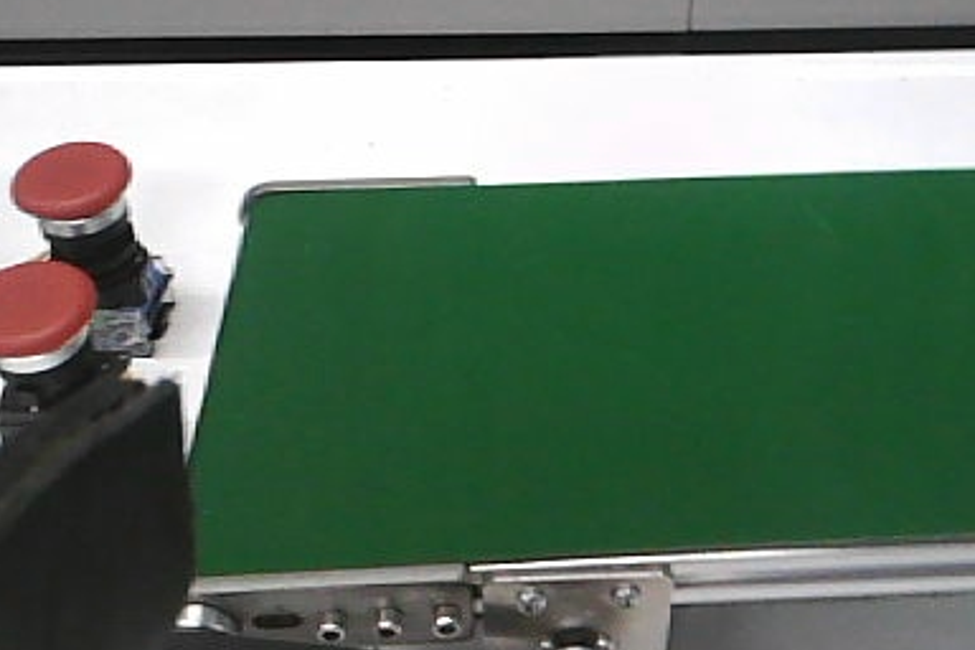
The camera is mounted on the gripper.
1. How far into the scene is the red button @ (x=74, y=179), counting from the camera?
41.8 cm.
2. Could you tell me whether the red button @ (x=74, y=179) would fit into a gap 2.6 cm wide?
No.
